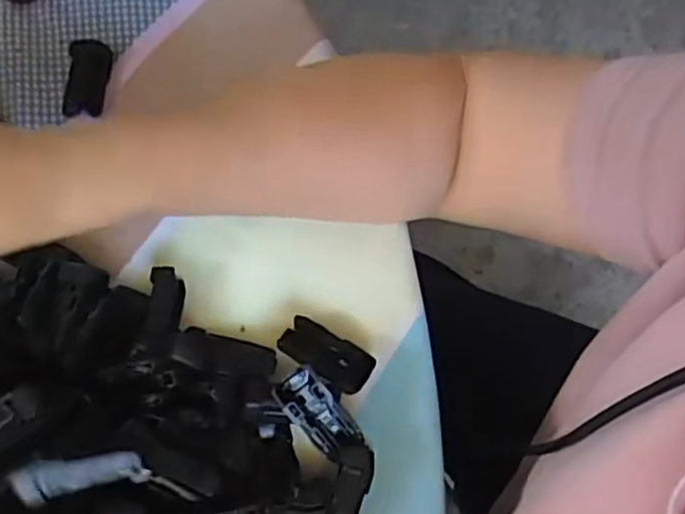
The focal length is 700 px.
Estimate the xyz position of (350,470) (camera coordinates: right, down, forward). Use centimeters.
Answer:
(0.4, 9.5, 30.4)

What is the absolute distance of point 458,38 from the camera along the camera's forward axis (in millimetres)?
1491

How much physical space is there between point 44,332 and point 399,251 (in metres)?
0.177

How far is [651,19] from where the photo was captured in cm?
152.3

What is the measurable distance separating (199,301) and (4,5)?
23.5 cm

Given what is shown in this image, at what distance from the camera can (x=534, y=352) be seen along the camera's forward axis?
674 millimetres

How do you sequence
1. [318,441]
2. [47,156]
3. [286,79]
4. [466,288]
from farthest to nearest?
[466,288], [286,79], [318,441], [47,156]

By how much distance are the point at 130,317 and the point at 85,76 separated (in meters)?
0.151

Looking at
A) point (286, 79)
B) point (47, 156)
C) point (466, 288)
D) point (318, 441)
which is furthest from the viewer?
point (466, 288)

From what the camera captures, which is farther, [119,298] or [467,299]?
[467,299]

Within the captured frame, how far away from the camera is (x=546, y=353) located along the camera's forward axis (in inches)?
26.48

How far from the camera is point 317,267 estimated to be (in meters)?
0.370

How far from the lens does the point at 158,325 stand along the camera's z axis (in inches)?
13.31

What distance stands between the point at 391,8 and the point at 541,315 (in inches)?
38.57

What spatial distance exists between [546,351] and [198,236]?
0.423 m

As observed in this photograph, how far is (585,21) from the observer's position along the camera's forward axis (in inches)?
59.77

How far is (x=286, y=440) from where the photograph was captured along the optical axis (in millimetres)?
312

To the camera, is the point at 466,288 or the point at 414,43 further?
the point at 414,43

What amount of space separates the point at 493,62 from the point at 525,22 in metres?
1.216

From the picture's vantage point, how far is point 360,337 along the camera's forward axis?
0.355 meters

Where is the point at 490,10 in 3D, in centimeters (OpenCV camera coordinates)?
(30.0, -49.4, 147.8)

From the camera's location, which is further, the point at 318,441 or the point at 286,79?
the point at 286,79

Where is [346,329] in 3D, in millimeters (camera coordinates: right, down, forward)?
(2, 38, 357)
